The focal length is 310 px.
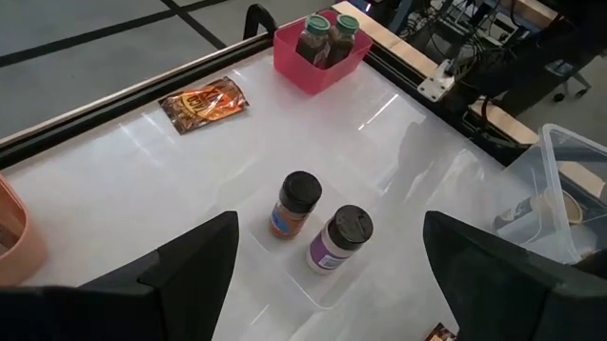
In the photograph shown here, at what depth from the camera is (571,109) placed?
2.52 meters

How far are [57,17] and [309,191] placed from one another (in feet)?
7.01

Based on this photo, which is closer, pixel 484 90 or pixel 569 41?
pixel 569 41

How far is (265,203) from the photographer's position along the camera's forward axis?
44.1cm

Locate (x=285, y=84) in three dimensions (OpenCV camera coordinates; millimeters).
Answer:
(-35, -165, 593)

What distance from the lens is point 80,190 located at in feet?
1.26

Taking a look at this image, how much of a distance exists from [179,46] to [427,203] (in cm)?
181.5

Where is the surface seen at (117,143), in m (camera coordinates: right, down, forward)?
(-0.262, -0.038, 0.435)

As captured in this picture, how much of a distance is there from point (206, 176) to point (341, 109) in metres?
0.29

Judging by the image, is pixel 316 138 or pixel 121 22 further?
pixel 121 22

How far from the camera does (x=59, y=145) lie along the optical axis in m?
0.41

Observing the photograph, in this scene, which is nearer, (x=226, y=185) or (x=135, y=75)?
(x=226, y=185)

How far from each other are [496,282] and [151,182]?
42.6cm

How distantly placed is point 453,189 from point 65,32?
2075 mm

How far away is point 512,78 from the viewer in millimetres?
513

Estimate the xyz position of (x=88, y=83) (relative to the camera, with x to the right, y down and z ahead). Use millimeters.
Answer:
(-1067, -432, 1525)

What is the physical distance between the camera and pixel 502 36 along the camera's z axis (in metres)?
2.54

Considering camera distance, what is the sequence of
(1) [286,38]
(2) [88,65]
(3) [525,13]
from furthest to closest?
(2) [88,65]
(3) [525,13]
(1) [286,38]

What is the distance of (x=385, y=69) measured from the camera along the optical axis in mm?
693

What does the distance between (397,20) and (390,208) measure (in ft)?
4.87

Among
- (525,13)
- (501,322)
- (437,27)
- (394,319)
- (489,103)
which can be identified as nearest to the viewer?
(501,322)

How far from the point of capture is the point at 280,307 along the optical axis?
1.210 feet

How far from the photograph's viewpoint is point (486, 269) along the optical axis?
7.4 centimetres
